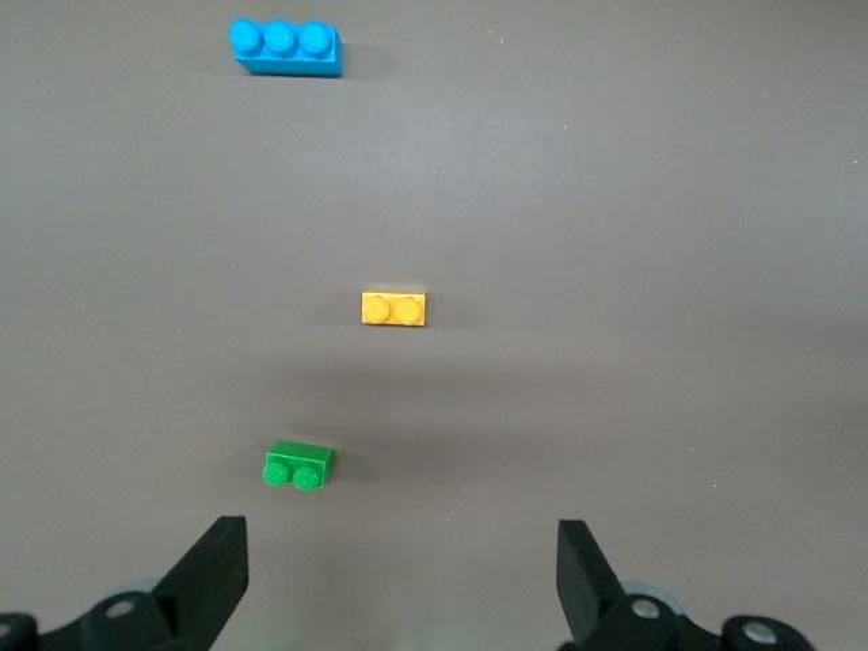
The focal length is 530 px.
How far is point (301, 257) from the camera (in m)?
0.544
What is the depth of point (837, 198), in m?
0.537
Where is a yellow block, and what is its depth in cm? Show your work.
Pixel: (384, 308)
Endpoints: (361, 307), (425, 310)
Span in the image = √((425 - 361)² + (310 - 307)²) = 64 px
Actual span ≈ 6.4 cm
Depth = focal length · actual span / span in the image = 530 · 6.4 / 64 = 53.0 cm
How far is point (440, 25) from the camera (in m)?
0.503
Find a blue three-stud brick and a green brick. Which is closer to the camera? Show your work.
Blue three-stud brick: pixel (269, 48), depth ≈ 46.4 cm
Green brick: pixel (300, 464), depth ≈ 54.0 cm
Comparison: 46.4 < 54.0
Closer to the camera: blue three-stud brick
